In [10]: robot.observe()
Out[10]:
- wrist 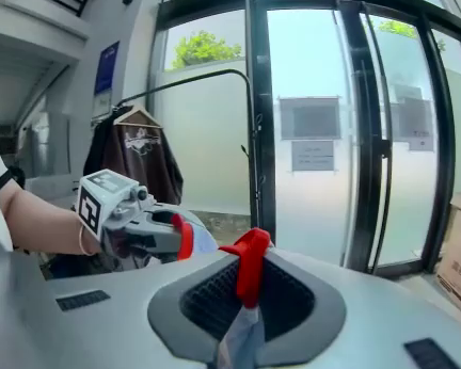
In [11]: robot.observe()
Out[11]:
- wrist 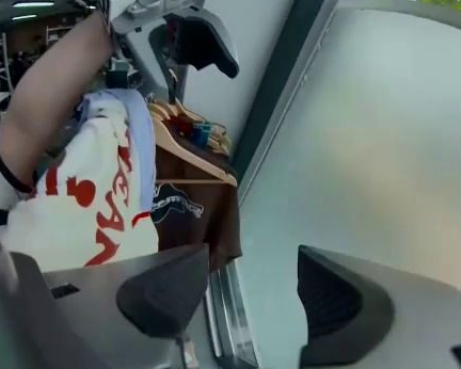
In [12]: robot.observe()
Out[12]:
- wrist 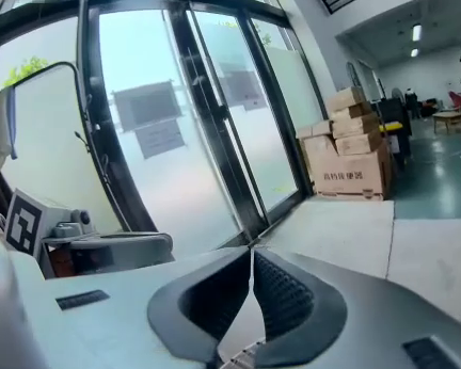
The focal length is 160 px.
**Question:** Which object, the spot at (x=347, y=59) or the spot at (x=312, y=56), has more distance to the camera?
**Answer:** the spot at (x=347, y=59)

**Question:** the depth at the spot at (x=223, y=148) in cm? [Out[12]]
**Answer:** 123.7 cm

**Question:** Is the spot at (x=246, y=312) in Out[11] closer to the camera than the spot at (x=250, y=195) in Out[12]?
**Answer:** yep

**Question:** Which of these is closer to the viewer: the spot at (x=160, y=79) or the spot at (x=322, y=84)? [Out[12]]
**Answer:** the spot at (x=160, y=79)

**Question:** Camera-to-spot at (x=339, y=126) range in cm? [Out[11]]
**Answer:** 29.4 cm

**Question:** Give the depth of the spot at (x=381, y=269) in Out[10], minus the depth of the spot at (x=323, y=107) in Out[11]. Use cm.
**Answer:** 63.3 cm

